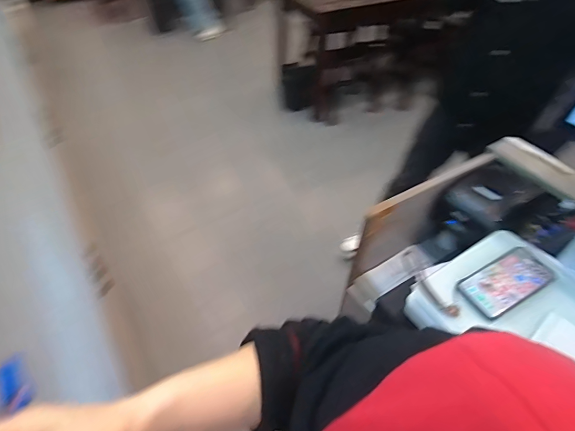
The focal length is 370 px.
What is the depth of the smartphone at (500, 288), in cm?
63.2
